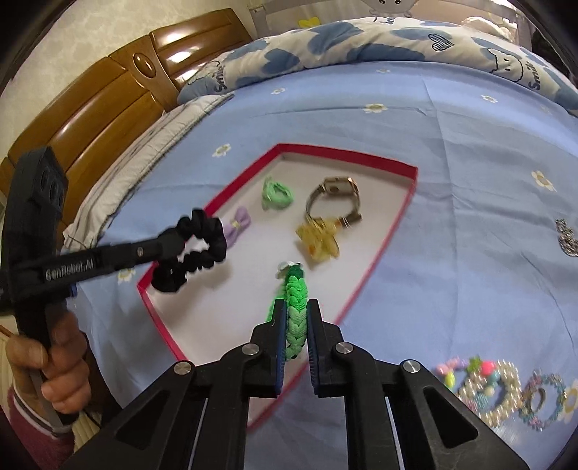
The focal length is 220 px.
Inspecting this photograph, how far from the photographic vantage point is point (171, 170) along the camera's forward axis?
454 millimetres

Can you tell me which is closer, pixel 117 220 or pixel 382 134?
pixel 382 134

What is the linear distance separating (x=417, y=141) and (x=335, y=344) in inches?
12.03

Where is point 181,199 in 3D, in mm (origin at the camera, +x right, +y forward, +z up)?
(-197, 351, 86)

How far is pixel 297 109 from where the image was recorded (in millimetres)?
420

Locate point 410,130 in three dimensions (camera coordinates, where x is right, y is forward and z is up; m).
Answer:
(0.180, 0.273, 0.181)

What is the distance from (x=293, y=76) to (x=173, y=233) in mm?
742

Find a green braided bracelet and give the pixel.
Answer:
(296, 300)

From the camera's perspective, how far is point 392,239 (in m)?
0.19

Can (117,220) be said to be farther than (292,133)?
Yes

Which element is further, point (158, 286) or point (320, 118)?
point (320, 118)

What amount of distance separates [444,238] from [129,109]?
1181mm

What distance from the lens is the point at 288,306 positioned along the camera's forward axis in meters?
0.12

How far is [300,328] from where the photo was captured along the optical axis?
0.11m

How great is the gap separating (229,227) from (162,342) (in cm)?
14.9

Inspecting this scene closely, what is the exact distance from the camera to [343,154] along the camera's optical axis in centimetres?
25.9

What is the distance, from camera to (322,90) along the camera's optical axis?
457 mm

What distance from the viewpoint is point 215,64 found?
2.303 feet
